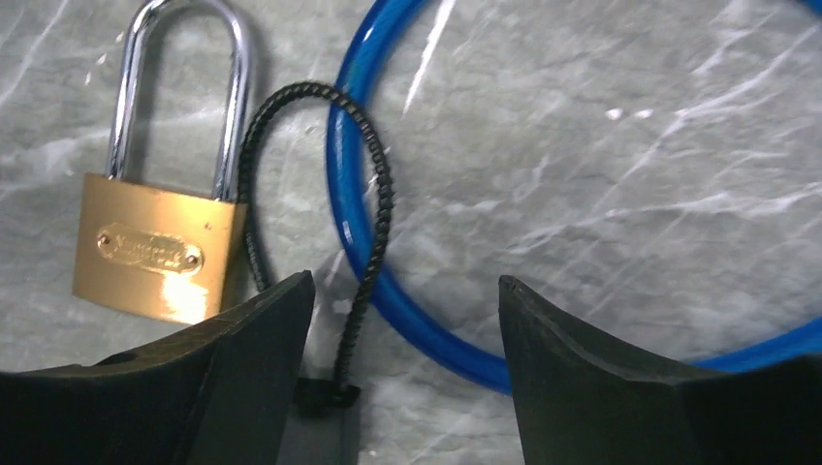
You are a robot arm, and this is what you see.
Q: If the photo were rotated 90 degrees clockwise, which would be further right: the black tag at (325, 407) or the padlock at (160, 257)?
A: the padlock
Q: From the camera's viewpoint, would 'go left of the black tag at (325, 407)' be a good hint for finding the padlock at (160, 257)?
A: yes
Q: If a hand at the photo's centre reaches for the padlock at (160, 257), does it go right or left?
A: left
